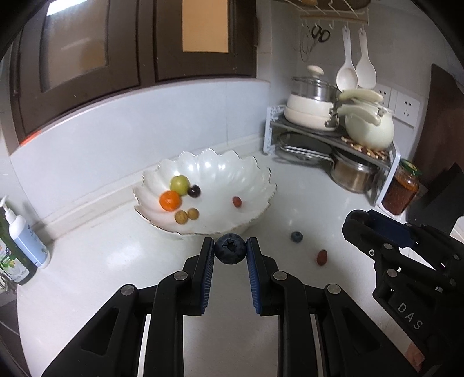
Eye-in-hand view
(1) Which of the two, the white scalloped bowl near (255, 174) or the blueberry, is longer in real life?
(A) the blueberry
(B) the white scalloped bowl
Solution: (B)
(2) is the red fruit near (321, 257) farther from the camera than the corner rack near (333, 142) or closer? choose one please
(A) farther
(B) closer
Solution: (B)
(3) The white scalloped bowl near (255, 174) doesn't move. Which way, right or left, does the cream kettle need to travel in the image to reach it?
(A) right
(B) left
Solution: (B)
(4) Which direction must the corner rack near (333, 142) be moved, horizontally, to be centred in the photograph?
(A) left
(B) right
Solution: (A)
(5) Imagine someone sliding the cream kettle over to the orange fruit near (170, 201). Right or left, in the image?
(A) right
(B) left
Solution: (B)
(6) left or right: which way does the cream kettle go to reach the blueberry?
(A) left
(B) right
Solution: (A)
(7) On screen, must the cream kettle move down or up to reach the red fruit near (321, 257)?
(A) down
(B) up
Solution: (A)
